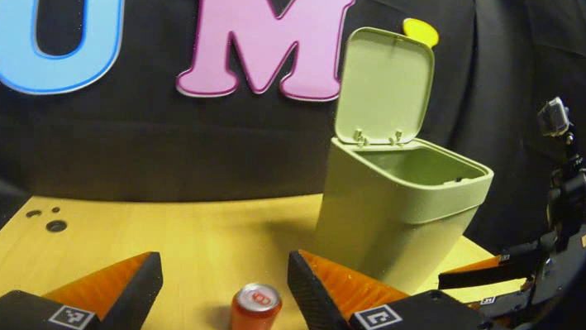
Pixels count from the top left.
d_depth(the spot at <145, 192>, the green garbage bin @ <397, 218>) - 28.2 centimeters
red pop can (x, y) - <253, 313>
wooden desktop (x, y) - <153, 238>
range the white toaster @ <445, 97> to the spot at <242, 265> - no white toaster in this image
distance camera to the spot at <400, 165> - 47.2 centimeters
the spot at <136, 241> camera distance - 45.5 centimeters
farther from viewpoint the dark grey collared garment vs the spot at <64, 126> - no dark grey collared garment in view
